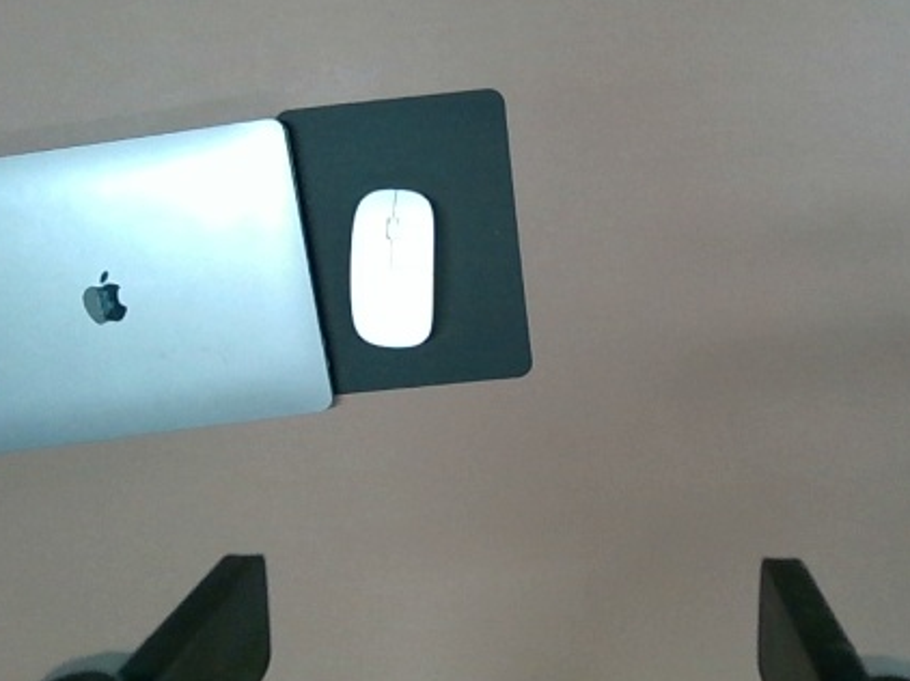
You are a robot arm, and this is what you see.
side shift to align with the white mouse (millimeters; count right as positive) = -110
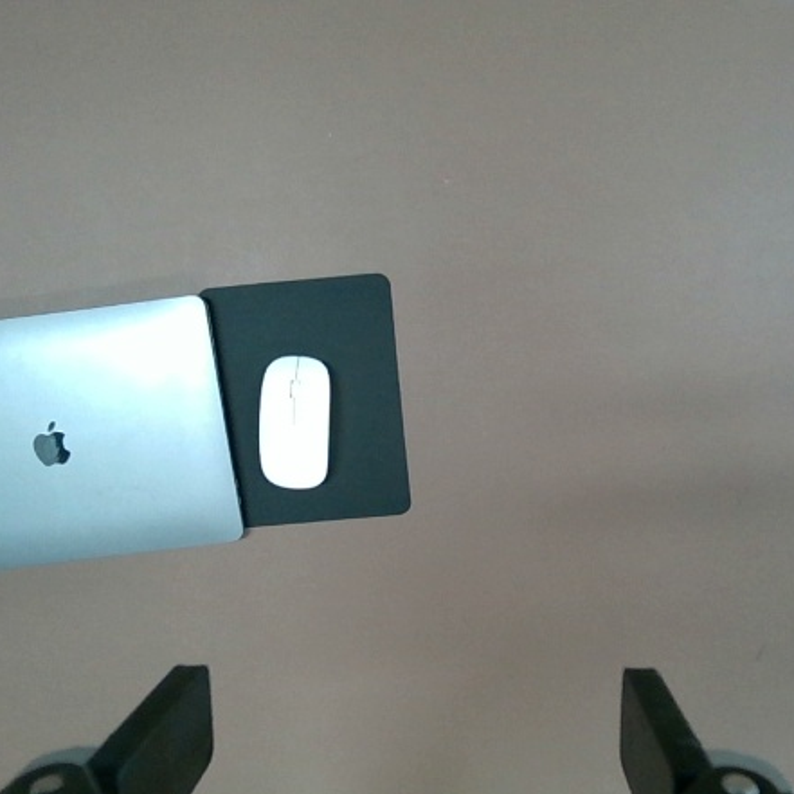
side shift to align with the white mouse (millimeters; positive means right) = -126
